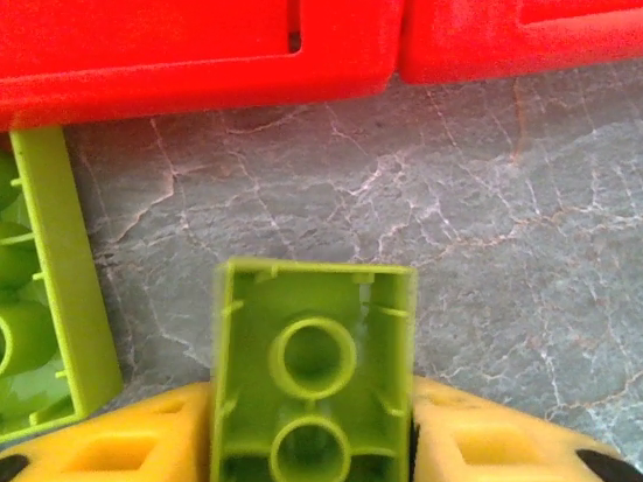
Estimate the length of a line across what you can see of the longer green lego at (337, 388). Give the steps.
Real span ≈ 3.2 cm
Edges: (215, 384), (410, 391)
Apparent span = √((410 - 215)² + (391 - 384)²) = 195 px
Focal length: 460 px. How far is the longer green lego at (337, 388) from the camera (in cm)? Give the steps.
Distance = focal length × real span / apparent span = 460 × 3.2 / 195 = 7.5 cm
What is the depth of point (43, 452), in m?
0.065
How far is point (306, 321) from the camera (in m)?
0.076
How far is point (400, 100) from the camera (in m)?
0.104
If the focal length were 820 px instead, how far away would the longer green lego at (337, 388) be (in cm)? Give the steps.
Distance = focal length × real span / apparent span = 820 × 3.2 / 195 = 13.5 cm
